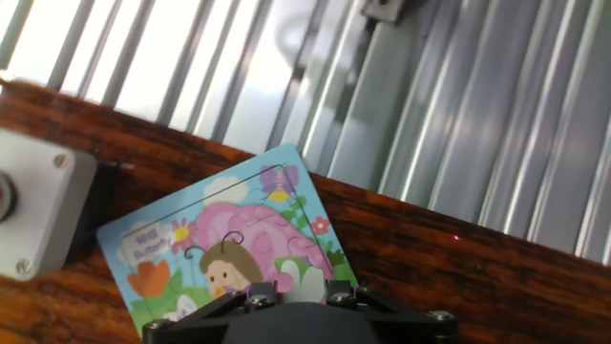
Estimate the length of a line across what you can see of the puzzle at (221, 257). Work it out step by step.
Real size ≈ 14.8 cm
Endpoints: (125, 301), (324, 212)
Size in the image = √((324 − 125)² + (301 − 212)²) = 218 px
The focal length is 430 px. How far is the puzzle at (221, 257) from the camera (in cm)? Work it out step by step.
Depth = focal length × real size / size in the image = 430 × 14.8 / 218 = 29.2 cm
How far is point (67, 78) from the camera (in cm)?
30.7
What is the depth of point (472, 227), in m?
0.32
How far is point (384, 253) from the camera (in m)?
0.31
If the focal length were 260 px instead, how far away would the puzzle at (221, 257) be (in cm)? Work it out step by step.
Depth = focal length × real size / size in the image = 260 × 14.8 / 218 = 17.7 cm
